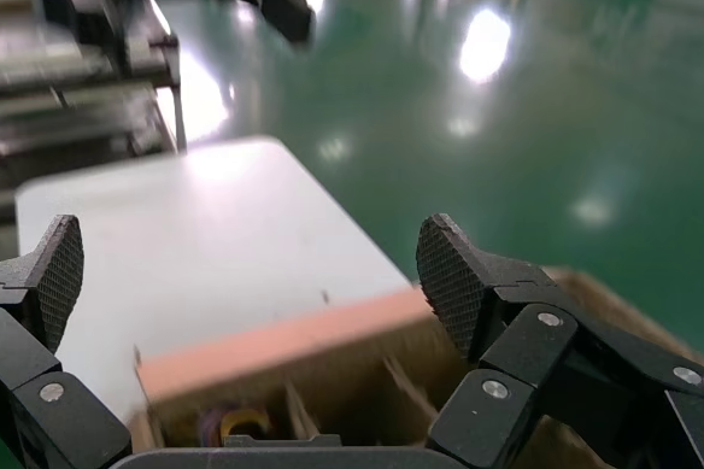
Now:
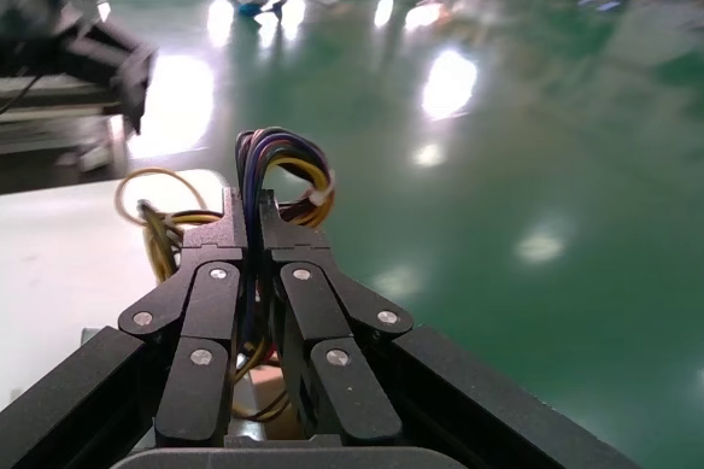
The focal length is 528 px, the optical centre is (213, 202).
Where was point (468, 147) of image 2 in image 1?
[510, 108]
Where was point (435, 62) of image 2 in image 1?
[471, 23]
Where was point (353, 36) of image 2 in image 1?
[384, 4]
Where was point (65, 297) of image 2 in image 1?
[147, 268]
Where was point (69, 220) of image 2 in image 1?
[138, 195]
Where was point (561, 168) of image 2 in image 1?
[618, 120]
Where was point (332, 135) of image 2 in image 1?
[373, 105]
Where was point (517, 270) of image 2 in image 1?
[582, 227]
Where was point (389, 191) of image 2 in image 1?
[439, 156]
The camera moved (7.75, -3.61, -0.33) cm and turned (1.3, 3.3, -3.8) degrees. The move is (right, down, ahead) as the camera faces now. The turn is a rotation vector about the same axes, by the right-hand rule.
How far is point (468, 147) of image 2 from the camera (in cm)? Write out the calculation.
Match in image 1: (510, 108)
Lens distortion: small
Without the rotation = (510, 108) rotated by (-1.3, -3.3, 3.8) degrees = (475, 141)
Parallax in x = 475 - 468 = 7 px, too small to triangulate
Estimated depth ≈ 283.2 cm
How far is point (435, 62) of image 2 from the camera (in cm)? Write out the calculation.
Match in image 1: (471, 23)
Lens distortion: small
Without the rotation = (471, 23) rotated by (-1.3, -3.3, 3.8) degrees = (443, 57)
Parallax in x = 443 - 435 = 8 px, too small to triangulate
Estimated depth ≈ 386.3 cm
